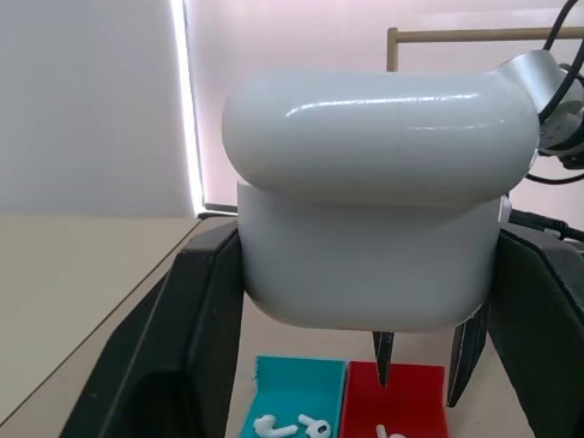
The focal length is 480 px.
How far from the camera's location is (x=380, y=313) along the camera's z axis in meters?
0.089

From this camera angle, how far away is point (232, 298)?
8.9 cm

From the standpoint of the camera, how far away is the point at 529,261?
0.078 m

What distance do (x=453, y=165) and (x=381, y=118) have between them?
0.013m

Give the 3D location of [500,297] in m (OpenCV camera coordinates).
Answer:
(0.041, 0.015, 0.090)

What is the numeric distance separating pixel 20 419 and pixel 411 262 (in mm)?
352

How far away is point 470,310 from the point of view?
3.50 inches

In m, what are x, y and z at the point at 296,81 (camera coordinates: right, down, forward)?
(0.001, -0.022, 0.076)

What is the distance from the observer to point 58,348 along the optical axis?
41.5cm

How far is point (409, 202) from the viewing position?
77 mm

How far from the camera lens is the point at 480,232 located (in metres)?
0.084

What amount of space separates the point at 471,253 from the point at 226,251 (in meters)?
0.045

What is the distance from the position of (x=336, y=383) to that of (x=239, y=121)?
0.307m

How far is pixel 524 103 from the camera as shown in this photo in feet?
0.237

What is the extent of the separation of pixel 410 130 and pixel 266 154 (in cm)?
2.3

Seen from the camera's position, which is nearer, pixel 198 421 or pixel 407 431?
pixel 198 421

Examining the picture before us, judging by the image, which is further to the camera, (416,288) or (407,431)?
(407,431)

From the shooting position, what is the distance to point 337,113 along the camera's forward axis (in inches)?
2.86

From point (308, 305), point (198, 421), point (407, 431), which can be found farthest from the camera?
point (407, 431)

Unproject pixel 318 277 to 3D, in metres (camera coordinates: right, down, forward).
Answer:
(0.005, 0.011, 0.089)

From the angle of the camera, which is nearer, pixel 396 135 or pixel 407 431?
pixel 396 135

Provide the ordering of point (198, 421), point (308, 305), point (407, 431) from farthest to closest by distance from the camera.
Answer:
point (407, 431) → point (308, 305) → point (198, 421)

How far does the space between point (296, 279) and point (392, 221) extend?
2.1cm
